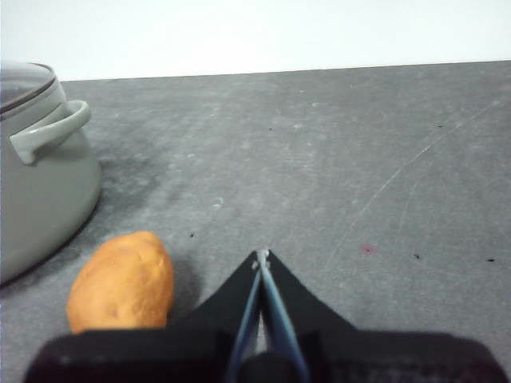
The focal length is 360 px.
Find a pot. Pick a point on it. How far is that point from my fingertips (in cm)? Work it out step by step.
Where the fingertips would meet: at (261, 259), depth ≈ 13.4 cm
Pot: at (50, 167), depth ≈ 29.8 cm
Ahead = object depth − fingertip depth = 29.8 − 13.4 = 16.4 cm
Right of the fingertips ≈ -17.4 cm
Down from the fingertips ≈ -4.5 cm
Total distance = √(ahead² + right² + down²) = √(16.4² + (-17.4)² + (-4.5)²) = 24.3 cm
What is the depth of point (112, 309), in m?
0.214
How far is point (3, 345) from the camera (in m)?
0.258
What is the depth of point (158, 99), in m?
0.684
